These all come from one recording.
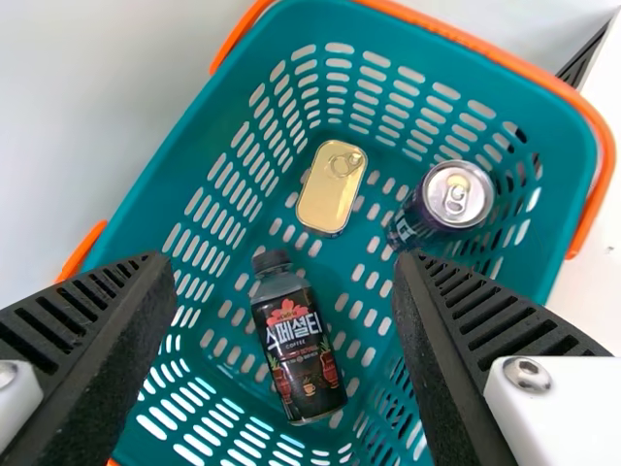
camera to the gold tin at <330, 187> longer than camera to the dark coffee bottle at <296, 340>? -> Yes.
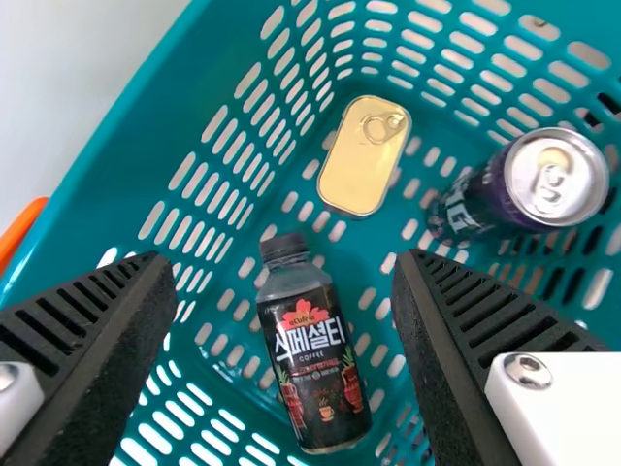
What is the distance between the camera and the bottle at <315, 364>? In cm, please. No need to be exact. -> Roughly 28 cm from the viewpoint.
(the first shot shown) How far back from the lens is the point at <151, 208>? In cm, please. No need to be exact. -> It's roughly 26 cm from the lens.
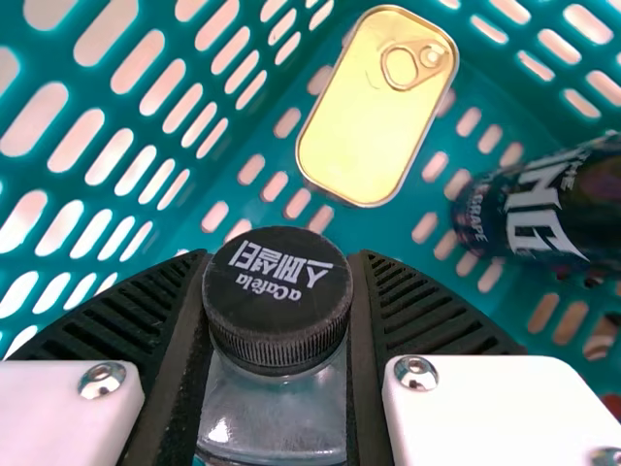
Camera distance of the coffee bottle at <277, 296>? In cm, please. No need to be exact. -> The camera is 10 cm from the coffee bottle at <277, 296>.
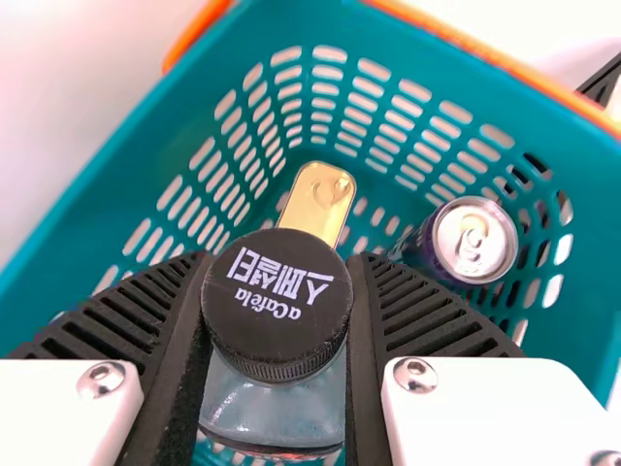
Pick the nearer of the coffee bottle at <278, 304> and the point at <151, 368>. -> Pretty sure it's the point at <151, 368>.
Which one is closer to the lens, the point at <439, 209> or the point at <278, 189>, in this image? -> Going with the point at <439, 209>.
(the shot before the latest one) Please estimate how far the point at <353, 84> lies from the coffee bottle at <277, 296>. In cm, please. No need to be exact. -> ~13 cm
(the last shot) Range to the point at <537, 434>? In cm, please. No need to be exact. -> The point at <537, 434> sits about 6 cm away.
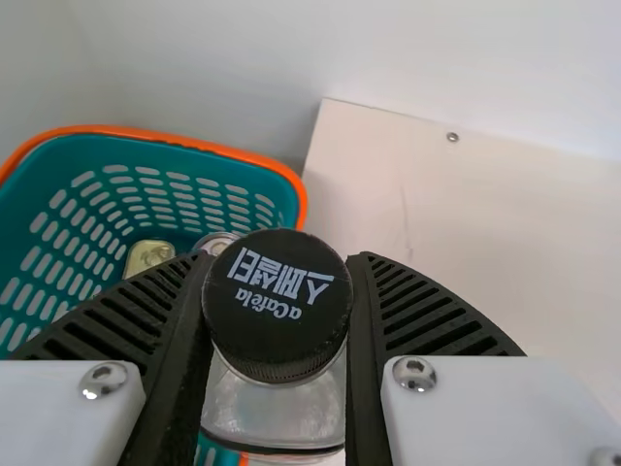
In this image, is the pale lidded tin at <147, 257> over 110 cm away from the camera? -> No.
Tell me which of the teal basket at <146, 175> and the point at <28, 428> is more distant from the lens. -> The teal basket at <146, 175> sits farther back.
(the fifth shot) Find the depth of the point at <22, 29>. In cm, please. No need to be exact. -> Looks like 42 cm.
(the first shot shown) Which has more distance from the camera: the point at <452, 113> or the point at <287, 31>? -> I'd go with the point at <452, 113>.
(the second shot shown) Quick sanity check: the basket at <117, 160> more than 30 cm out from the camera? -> No.
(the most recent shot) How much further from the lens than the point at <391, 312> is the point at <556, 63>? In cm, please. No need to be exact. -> It's 29 cm deeper.
